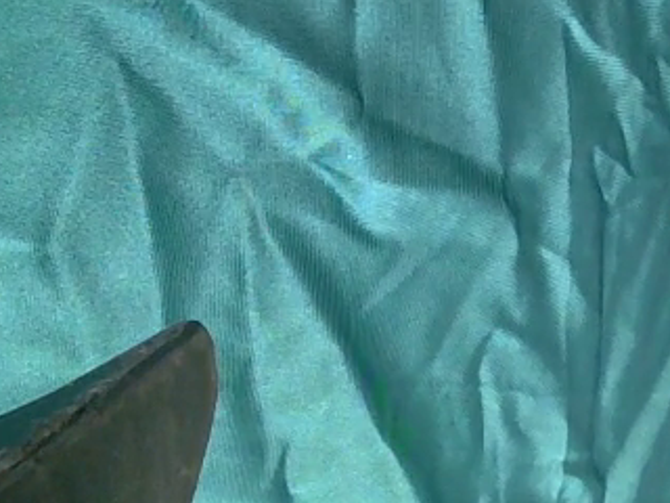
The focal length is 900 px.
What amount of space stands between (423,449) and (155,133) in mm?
131

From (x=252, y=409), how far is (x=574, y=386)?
0.415 ft

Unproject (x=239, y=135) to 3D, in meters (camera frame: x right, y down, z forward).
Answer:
(-0.021, -0.027, 0.211)

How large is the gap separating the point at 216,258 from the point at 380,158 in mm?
50

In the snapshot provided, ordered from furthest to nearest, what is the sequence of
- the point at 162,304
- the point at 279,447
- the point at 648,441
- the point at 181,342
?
1. the point at 648,441
2. the point at 279,447
3. the point at 162,304
4. the point at 181,342

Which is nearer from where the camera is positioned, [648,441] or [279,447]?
[279,447]

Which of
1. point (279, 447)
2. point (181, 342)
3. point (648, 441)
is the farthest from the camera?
point (648, 441)

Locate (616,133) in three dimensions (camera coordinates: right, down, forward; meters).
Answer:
(0.091, -0.038, 0.280)

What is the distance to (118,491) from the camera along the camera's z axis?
0.389 ft

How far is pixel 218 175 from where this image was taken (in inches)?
8.30

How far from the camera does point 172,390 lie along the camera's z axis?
0.453ft

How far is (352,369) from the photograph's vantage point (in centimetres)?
25.0

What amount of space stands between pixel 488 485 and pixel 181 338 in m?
0.18

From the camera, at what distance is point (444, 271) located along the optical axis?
258 mm

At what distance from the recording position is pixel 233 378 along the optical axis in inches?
9.04

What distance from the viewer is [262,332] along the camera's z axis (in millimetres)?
230

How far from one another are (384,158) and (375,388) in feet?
0.22

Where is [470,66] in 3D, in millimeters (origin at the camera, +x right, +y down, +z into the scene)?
(37, -50, 240)

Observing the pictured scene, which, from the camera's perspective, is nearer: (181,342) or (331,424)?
(181,342)

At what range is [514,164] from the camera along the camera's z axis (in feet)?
0.85

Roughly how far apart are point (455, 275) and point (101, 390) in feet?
0.51

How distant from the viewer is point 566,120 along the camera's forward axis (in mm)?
267
